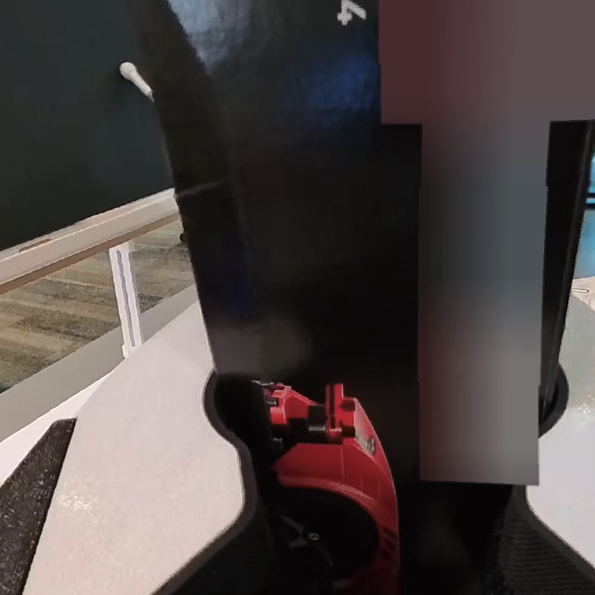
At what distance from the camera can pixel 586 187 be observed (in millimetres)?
65

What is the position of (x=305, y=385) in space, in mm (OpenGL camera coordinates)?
(2, -14, -86)

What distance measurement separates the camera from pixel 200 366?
0.10 meters

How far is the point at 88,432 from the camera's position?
9.2cm

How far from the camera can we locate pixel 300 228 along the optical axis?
0.08 m

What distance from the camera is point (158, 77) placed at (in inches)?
2.90

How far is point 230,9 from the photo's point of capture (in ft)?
0.22

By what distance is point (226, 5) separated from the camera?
0.221 ft

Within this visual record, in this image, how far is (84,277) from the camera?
117.18 inches

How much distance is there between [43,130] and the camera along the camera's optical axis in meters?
0.35
